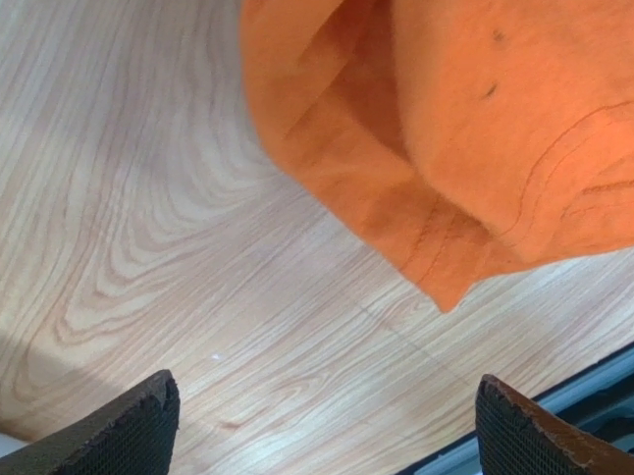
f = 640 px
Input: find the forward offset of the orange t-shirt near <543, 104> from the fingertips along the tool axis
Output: 6.7 centimeters
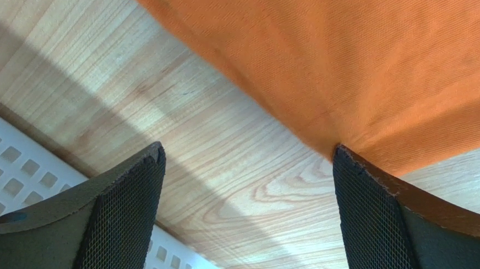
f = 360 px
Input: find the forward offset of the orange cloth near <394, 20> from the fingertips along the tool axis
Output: 1.3 centimeters
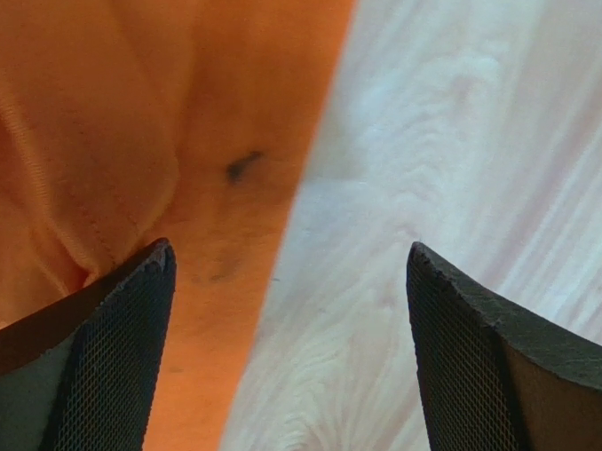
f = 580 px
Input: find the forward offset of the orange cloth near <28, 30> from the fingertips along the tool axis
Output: 2.3 centimeters
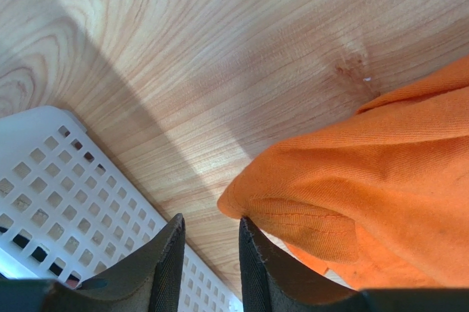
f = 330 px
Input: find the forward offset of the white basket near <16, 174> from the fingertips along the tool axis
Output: 1.9 centimeters
